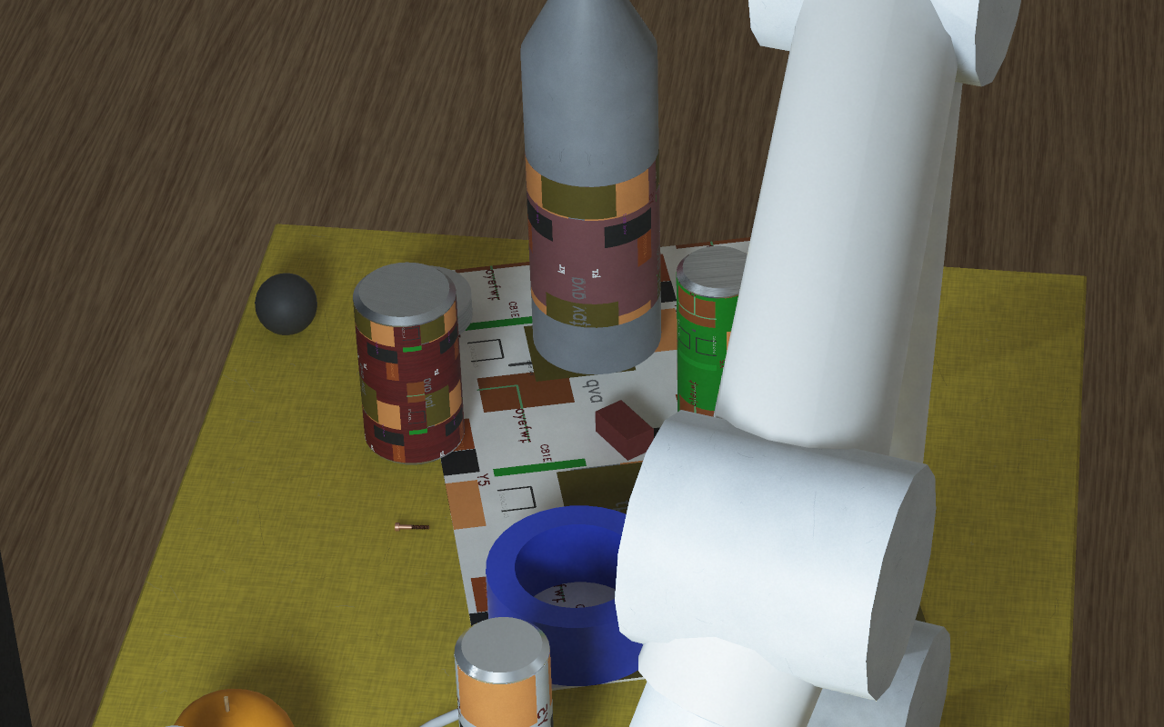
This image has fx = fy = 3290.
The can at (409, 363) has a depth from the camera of 7 feet.
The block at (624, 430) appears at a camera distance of 7 feet.
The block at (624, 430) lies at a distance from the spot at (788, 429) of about 2 feet.
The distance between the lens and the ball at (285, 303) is 7 feet.
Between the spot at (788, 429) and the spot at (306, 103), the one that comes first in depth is the spot at (788, 429).
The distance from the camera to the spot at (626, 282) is 7 feet.
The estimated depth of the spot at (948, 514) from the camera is 7 feet.
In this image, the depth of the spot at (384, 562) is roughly 7 feet.
